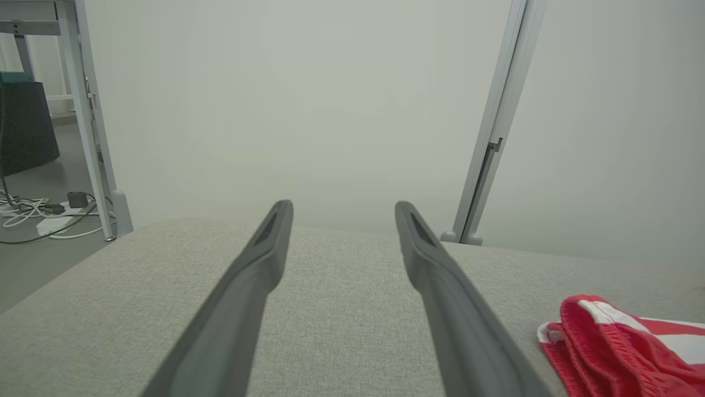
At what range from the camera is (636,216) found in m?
0.69

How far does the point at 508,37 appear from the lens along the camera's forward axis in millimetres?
574

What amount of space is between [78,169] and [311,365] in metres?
2.06

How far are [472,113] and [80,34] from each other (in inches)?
39.27

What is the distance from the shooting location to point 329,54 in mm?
619

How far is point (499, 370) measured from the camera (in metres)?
0.05

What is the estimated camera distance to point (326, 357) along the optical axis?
0.23 meters

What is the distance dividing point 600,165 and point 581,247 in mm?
236

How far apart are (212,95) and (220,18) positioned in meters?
0.17

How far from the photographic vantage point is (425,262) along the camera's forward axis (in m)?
0.08

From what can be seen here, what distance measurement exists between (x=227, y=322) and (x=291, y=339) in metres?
0.22

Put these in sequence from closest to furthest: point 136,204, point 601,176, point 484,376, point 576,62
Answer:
point 484,376 → point 576,62 → point 601,176 → point 136,204

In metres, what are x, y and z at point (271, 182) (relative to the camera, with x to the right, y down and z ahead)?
(-0.223, -0.017, 0.752)

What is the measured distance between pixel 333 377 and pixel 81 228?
133.9cm

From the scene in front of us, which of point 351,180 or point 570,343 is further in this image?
point 351,180

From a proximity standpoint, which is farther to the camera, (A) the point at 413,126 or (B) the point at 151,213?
(B) the point at 151,213

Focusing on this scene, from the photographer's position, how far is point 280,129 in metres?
0.69

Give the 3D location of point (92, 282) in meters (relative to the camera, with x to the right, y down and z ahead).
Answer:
(-0.298, 0.108, 0.299)

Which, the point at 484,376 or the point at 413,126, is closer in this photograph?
the point at 484,376

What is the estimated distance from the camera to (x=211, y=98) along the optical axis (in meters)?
0.68

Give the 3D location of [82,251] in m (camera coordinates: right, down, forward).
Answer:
(-0.956, 0.221, 0.922)

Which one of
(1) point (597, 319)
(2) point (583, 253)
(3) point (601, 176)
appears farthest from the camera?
(2) point (583, 253)

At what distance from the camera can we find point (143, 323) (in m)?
0.25
